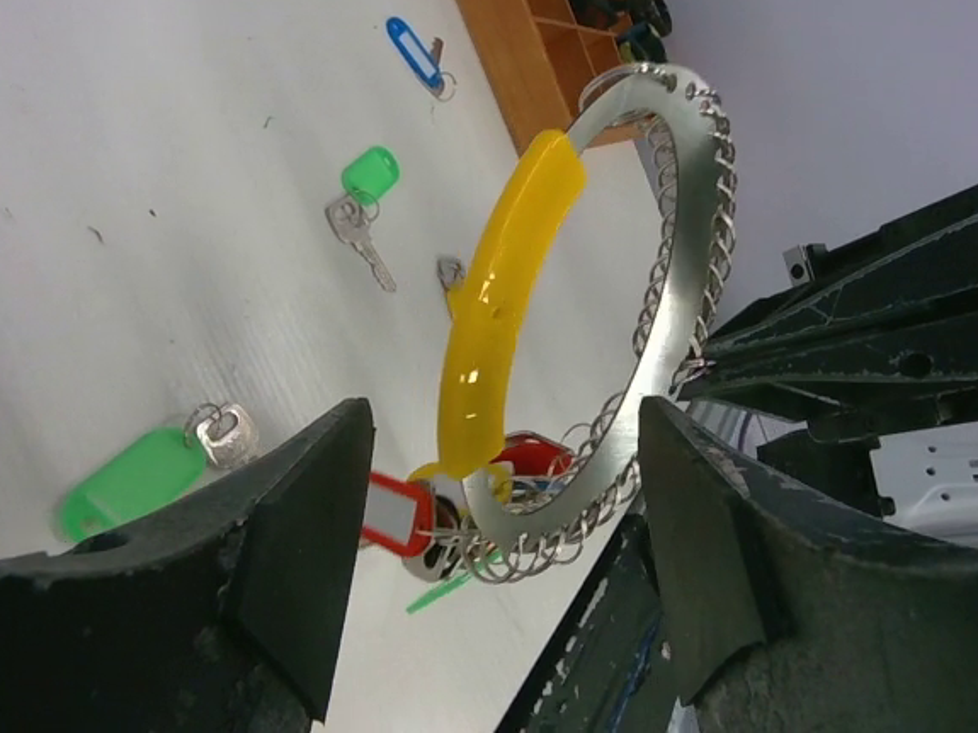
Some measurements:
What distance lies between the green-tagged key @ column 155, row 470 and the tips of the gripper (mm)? 135 millimetres
